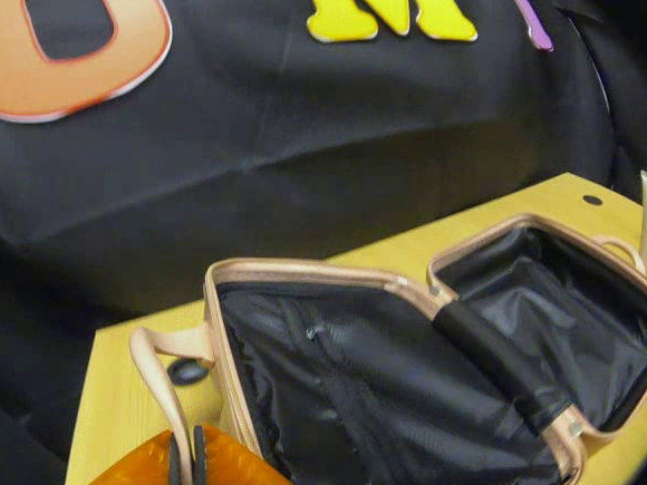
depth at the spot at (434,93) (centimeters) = 49.4
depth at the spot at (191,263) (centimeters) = 41.6
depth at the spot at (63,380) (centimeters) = 38.1
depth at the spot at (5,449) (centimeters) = 26.0
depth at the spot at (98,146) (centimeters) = 32.4
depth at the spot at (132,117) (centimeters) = 33.3
